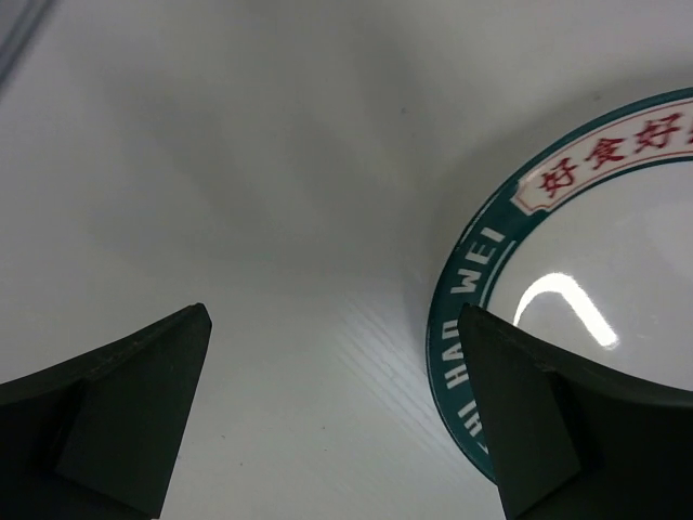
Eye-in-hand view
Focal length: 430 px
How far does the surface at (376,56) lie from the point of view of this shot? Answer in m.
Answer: 0.148 m
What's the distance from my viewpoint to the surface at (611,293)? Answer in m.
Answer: 0.161 m
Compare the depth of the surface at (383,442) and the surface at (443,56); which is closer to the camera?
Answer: the surface at (443,56)
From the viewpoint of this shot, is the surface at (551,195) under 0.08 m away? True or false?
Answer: false
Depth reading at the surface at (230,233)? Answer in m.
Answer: 0.178 m
